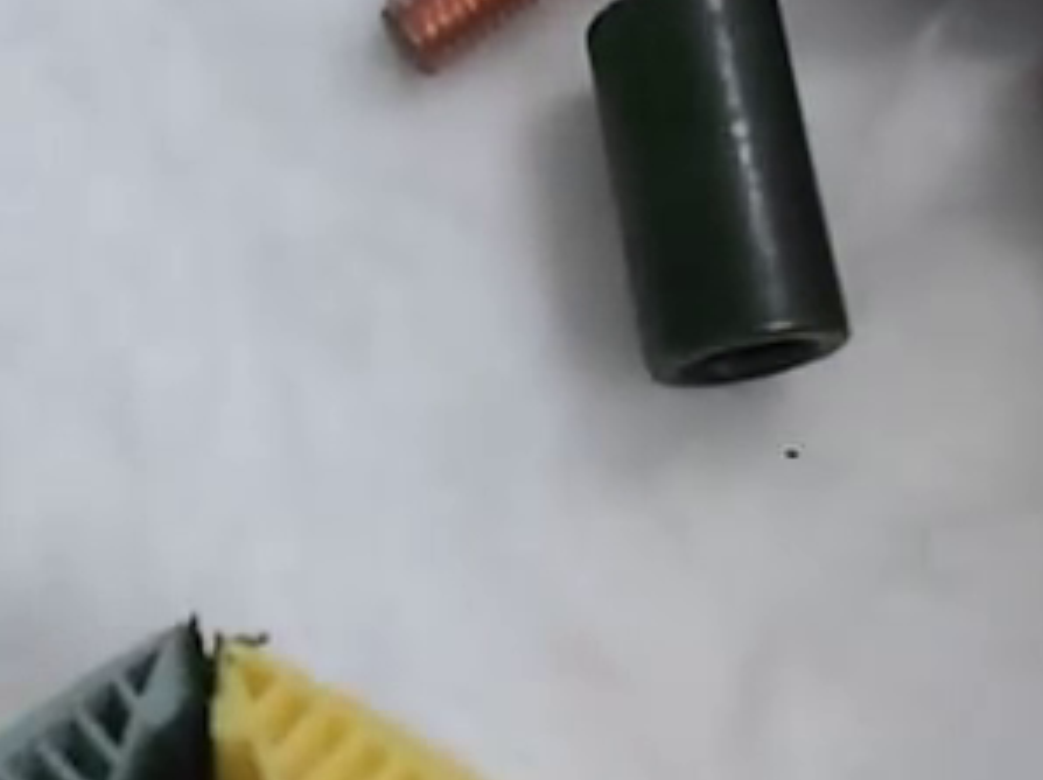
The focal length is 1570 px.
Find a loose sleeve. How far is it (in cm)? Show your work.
Location: (719, 176)
Edges: (612, 197), (811, 155)
Apparent size = √((811 − 612)² + (197 − 155)²) = 203 px
Real size ≈ 1.8 cm
Depth = focal length × real size ÷ apparent size = 1570 × 1.8 ÷ 203 = 13.9 cm
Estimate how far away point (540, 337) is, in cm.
15.5
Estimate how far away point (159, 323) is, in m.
0.162
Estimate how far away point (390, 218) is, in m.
0.161
